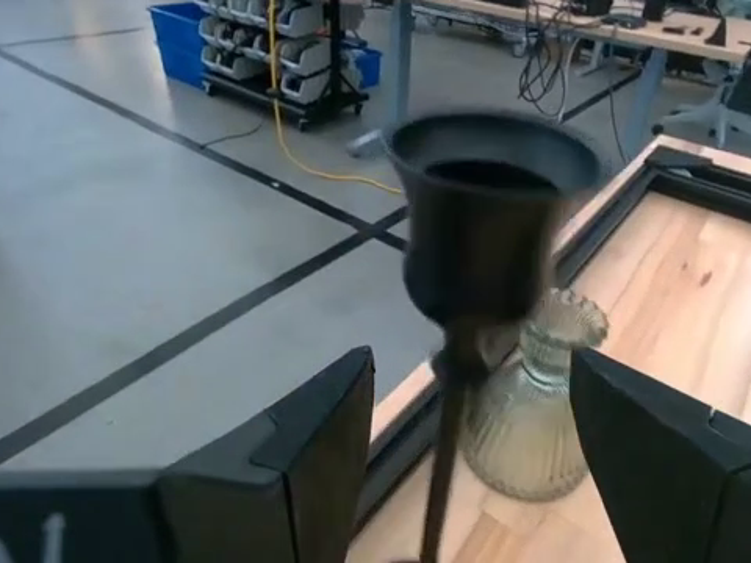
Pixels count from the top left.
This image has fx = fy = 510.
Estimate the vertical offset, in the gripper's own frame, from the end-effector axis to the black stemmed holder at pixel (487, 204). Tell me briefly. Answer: Just 1.7 inches up.
